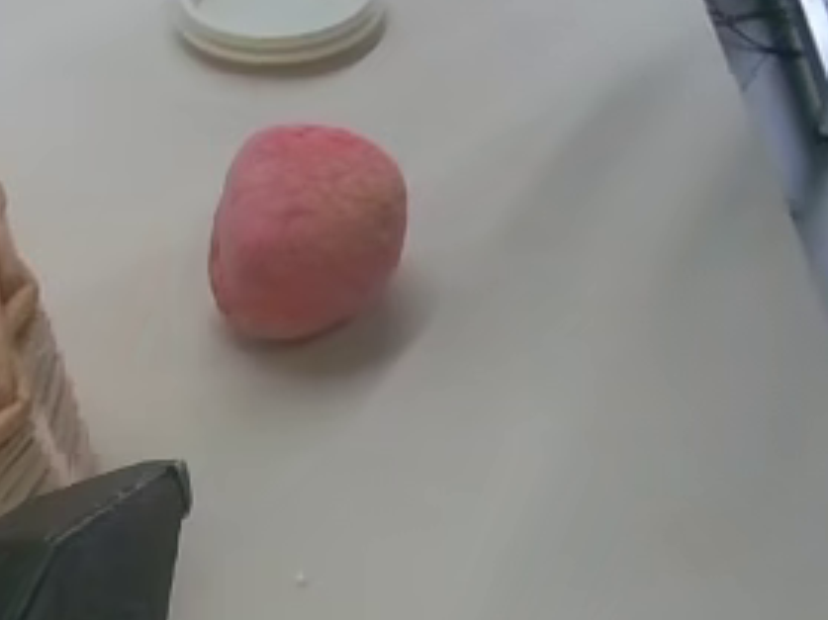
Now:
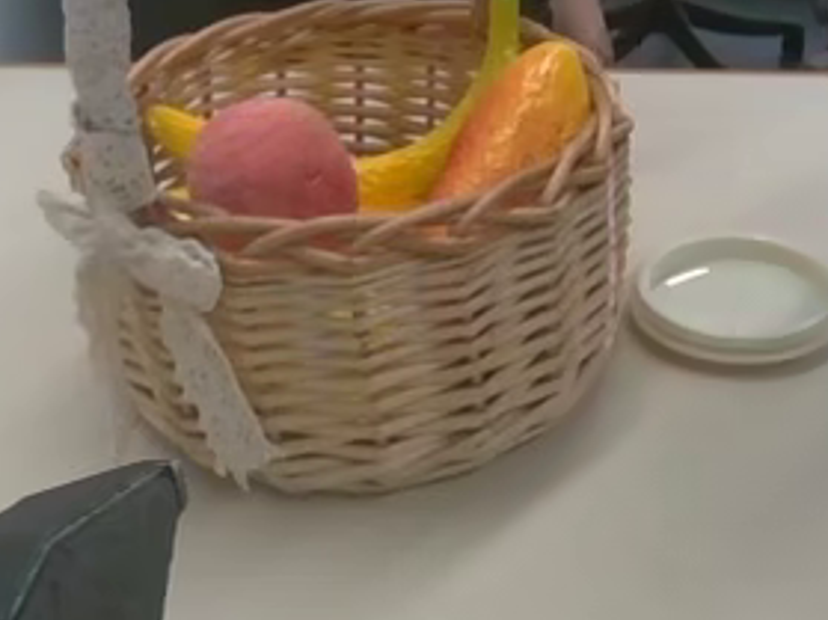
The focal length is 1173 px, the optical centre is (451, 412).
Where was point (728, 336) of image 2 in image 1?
[275, 36]
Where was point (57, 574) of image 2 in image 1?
on the gripper
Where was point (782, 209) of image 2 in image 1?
out of view
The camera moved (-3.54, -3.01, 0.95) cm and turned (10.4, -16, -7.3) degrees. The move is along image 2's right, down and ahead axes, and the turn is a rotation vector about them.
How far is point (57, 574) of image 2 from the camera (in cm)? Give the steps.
Same point in image 1: it moves with the camera, so can't triangulate
Depth ≈ 7.4 cm
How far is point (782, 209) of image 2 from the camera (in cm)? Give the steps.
Same point in image 1: out of view, so can't triangulate
Depth ≈ 54.0 cm
